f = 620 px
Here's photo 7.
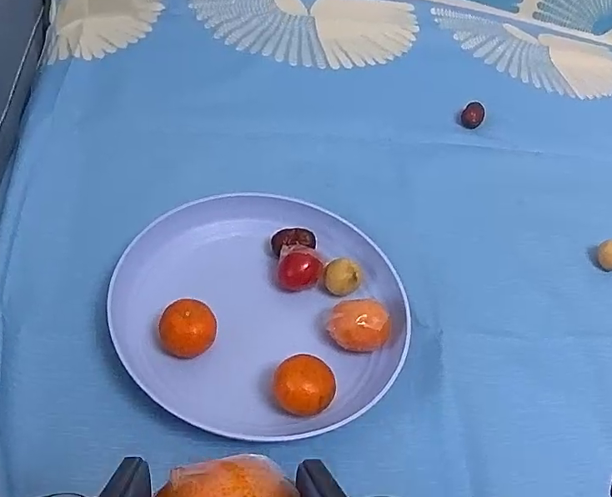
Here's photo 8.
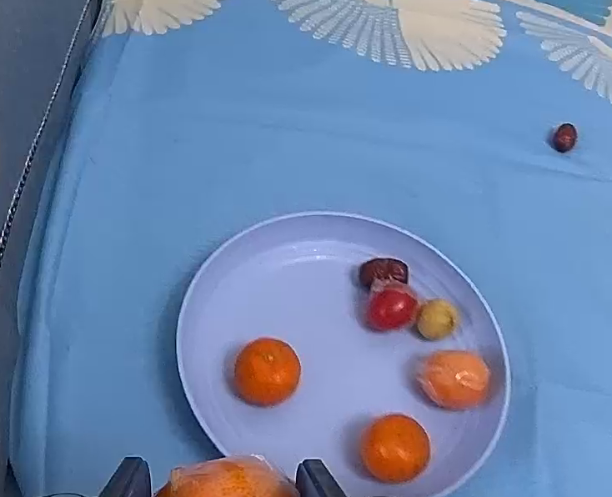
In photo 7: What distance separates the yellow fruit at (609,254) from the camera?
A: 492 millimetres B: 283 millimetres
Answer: A
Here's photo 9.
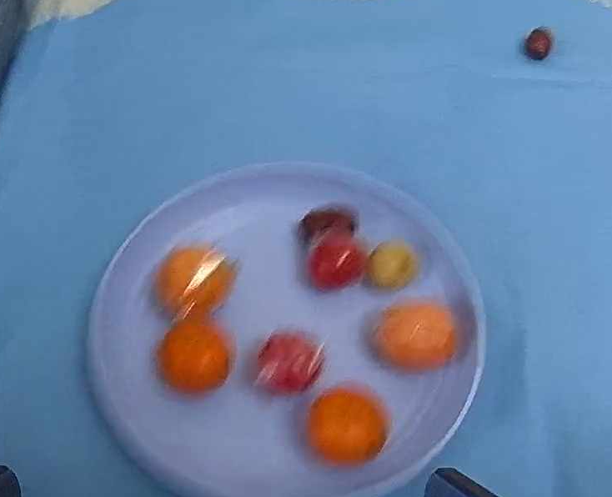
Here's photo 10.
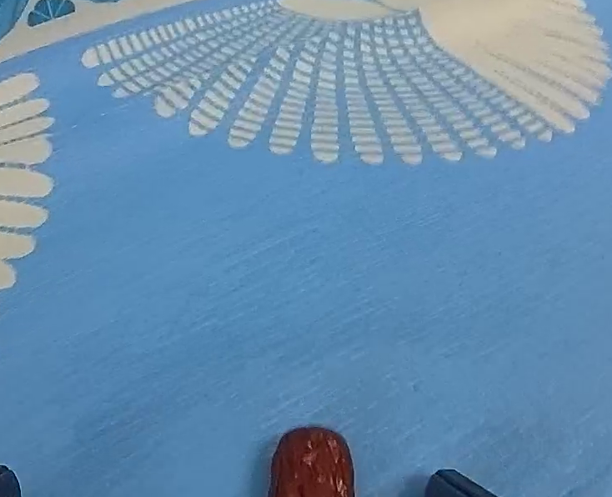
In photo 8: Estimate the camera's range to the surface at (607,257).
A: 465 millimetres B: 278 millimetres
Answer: A
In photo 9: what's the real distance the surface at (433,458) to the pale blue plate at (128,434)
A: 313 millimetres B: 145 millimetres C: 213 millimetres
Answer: B
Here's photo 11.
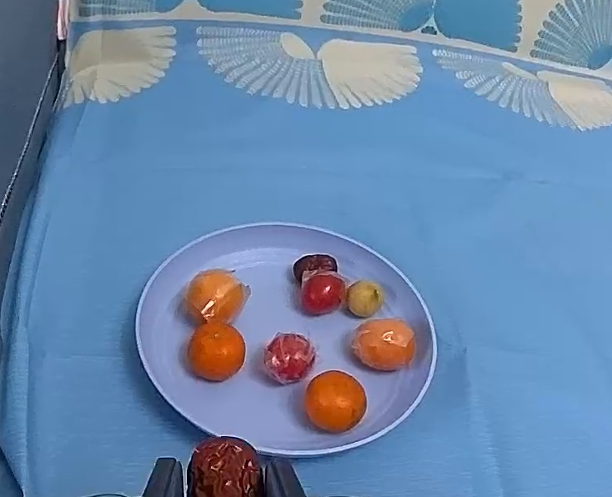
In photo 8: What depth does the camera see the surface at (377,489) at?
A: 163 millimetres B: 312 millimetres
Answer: B
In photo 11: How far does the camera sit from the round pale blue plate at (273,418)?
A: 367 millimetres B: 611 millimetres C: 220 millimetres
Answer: A
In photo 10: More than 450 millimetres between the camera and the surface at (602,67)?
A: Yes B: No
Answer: B
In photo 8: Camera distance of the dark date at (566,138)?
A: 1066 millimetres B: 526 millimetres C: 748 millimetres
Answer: B
